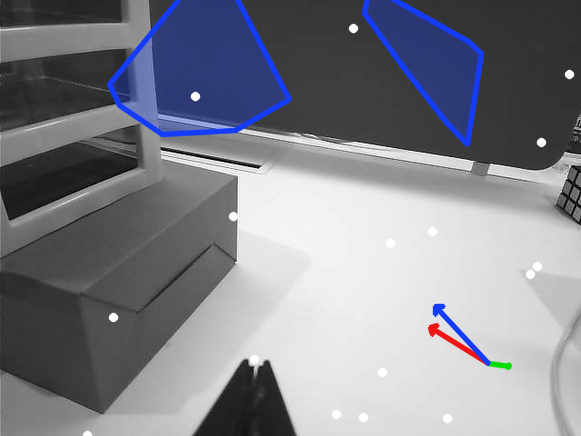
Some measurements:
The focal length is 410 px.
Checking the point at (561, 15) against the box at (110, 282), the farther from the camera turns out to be the point at (561, 15).
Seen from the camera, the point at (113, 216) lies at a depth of 27.6 centimetres.
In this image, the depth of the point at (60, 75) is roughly 24.1 centimetres.
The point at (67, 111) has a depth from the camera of 25.1 centimetres.
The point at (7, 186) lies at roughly 23.0 centimetres from the camera.
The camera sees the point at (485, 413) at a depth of 27.4 centimetres.
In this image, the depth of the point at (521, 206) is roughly 55.9 centimetres.
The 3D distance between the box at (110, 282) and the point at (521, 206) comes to 52.6 centimetres.
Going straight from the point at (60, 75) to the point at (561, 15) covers 55.4 centimetres.
